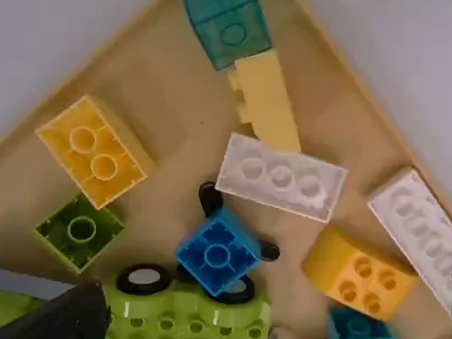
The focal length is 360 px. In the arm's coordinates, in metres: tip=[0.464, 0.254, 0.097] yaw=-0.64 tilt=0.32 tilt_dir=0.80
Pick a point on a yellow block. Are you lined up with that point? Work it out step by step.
Yellow block: at (99, 150)
Where the gripper would land: (272, 204)
Error right in the image: about -0.086 m
Error up in the image: about 0.032 m
Image right, in the arm's axes = (cos(yaw), sin(yaw)) = (cos(-0.64), sin(-0.64)) = (0.802, -0.597)
Image up, in the arm's axes = (-sin(yaw), cos(yaw)) = (0.597, 0.802)
Move = error right * image right + error up * image up = -0.086 * (0.802, -0.597) + 0.032 * (0.597, 0.802) = (-0.050, 0.077) m
Goal = tip + move = (0.464, 0.254) + (-0.050, 0.077) = (0.414, 0.331) m
Distance to move = sqrt((-0.050)^2 + 0.077^2) = 0.092 m
Lined up (within 0.02 m)? 0.092 >= 0.02, so no
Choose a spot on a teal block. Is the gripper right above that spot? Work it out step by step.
Teal block: at (227, 13)
Where the gripper would land: (272, 204)
Error right in the image: about -0.020 m
Error up in the image: about 0.095 m
Image right, in the arm's axes = (cos(yaw), sin(yaw)) = (cos(-0.64), sin(-0.64)) = (0.802, -0.597)
Image up, in the arm's axes = (-sin(yaw), cos(yaw)) = (0.597, 0.802)
Move = error right * image right + error up * image up = -0.020 * (0.802, -0.597) + 0.095 * (0.597, 0.802) = (0.041, 0.088) m
Goal = tip + move = (0.464, 0.254) + (0.041, 0.088) = (0.505, 0.342) m
Distance to move = sqrt(0.041^2 + 0.088^2) = 0.097 m
Lined up (within 0.02 m)? 0.097 >= 0.02, so no
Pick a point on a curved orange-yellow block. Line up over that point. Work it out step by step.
Curved orange-yellow block: at (359, 272)
Where the gripper would land: (272, 204)
Error right in the image: about 0.047 m
Error up in the image: about -0.038 m
Image right, in the arm's axes = (cos(yaw), sin(yaw)) = (cos(-0.64), sin(-0.64)) = (0.802, -0.597)
Image up, in the arm's axes = (-sin(yaw), cos(yaw)) = (0.597, 0.802)
Move = error right * image right + error up * image up = 0.047 * (0.802, -0.597) + (-0.038) * (0.597, 0.802) = (0.015, -0.059) m
Goal = tip + move = (0.464, 0.254) + (0.015, -0.059) = (0.479, 0.195) m
Distance to move = sqrt(0.015^2 + (-0.059)^2) = 0.061 m
Lined up before the move (within 0.02 m)? 0.061 >= 0.02, so no
